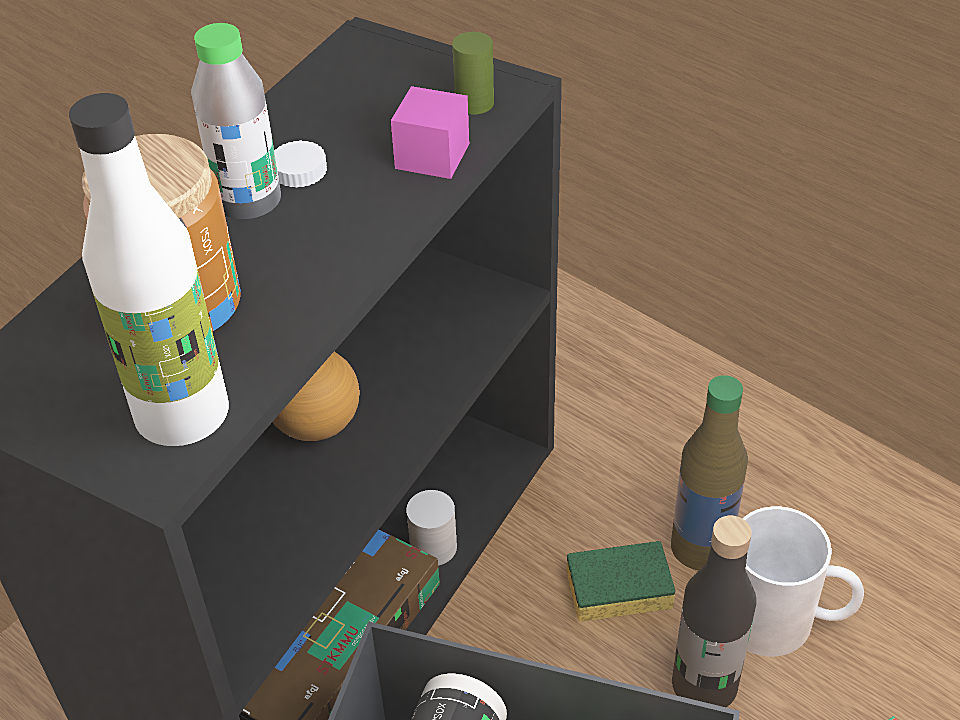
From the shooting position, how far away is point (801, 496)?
138.8cm

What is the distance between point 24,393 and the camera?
2.881 ft

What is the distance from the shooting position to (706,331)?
2616 millimetres

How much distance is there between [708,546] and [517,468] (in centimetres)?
21.9

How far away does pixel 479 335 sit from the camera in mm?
1222

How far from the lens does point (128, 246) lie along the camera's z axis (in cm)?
73.5

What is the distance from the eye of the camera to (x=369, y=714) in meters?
1.143

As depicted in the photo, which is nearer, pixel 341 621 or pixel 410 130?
pixel 410 130

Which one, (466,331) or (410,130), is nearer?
(410,130)

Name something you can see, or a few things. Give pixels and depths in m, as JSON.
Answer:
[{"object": "cube", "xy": [430, 132], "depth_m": 0.993}]

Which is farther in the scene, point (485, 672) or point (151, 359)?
point (485, 672)

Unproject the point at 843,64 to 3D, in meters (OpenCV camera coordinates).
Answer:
(0.859, -0.698, 3.218)

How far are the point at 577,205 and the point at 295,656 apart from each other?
1817 millimetres

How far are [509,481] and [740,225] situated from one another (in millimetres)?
1575

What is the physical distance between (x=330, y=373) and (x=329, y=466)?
0.262 feet

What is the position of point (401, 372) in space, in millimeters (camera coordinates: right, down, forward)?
(-69, 11, 1193)

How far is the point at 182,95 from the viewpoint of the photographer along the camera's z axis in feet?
10.493

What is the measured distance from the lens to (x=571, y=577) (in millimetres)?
1299
